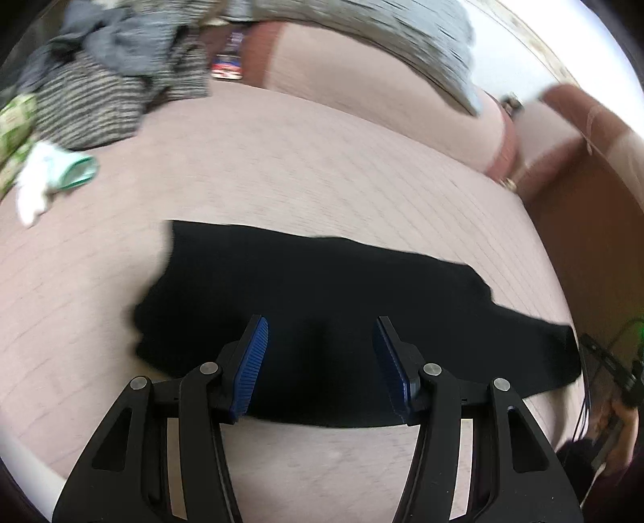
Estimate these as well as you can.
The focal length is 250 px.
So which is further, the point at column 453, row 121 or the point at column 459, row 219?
the point at column 453, row 121
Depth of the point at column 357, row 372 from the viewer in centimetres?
15.6cm
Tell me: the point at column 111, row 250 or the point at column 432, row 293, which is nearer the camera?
the point at column 111, row 250
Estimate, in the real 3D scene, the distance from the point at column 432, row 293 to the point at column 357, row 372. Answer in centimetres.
11.2cm
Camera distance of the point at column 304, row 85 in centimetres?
44.9cm
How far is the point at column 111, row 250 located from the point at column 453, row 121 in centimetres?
68.3cm
